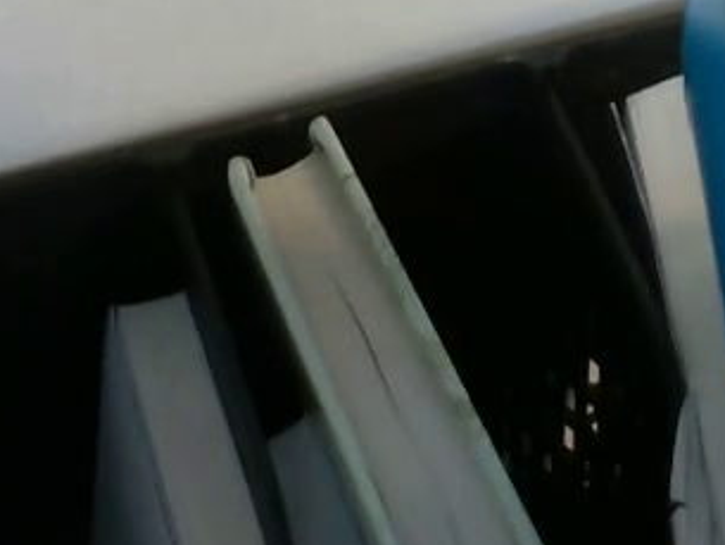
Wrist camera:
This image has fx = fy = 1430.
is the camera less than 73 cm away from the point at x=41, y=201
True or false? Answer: True
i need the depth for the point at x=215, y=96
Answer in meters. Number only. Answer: 0.317
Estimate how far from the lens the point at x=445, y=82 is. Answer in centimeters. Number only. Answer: 33.5
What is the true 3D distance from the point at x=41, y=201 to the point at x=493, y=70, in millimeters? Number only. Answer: 109
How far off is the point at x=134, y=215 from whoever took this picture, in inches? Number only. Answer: 12.2
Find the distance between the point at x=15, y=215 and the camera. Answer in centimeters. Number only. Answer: 30.2
